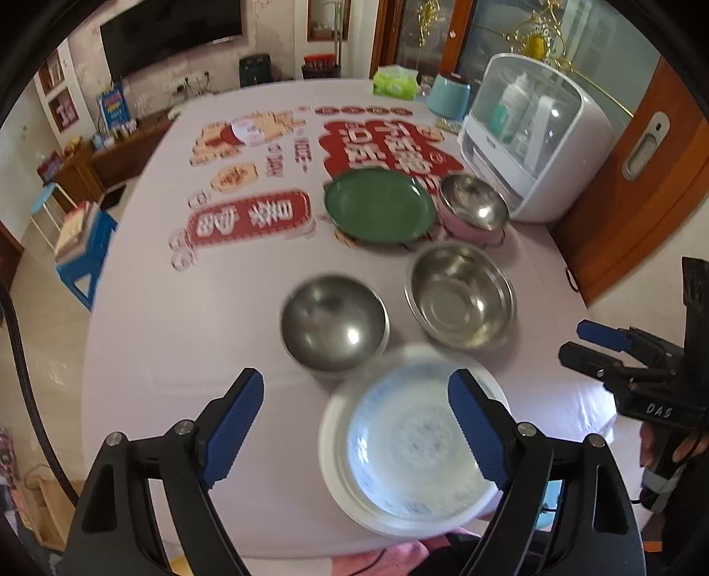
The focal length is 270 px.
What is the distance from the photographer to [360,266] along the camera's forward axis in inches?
14.59

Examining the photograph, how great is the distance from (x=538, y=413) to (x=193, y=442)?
0.396 m

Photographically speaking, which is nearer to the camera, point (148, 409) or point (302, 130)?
point (148, 409)

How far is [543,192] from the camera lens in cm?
34.4

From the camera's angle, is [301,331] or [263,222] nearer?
[301,331]

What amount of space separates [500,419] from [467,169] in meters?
0.568

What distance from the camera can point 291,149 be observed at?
0.488 m

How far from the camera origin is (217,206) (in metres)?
0.406

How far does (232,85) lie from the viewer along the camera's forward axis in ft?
4.603

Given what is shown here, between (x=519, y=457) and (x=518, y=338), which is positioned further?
(x=518, y=338)

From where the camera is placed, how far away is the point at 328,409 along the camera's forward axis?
0.272 meters

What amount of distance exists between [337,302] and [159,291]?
0.888 ft

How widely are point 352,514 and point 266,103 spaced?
0.905 m

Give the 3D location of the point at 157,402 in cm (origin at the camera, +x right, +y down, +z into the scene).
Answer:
(-24.6, 12.8, 26.1)

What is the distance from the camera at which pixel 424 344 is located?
12.84 inches

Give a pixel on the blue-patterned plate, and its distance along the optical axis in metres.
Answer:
(412, 443), 0.271 metres

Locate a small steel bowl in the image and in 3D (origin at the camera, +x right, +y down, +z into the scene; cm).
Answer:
[335,326], at (-2.0, 2.8, 29.8)

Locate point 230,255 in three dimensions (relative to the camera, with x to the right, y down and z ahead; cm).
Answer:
(-17.8, -6.5, 36.4)

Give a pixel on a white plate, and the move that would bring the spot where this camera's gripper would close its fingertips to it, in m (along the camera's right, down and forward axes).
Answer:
(337,465), offset (-0.017, 0.140, 0.121)

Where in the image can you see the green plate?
(379, 206)

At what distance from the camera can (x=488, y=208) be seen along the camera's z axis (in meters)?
0.382
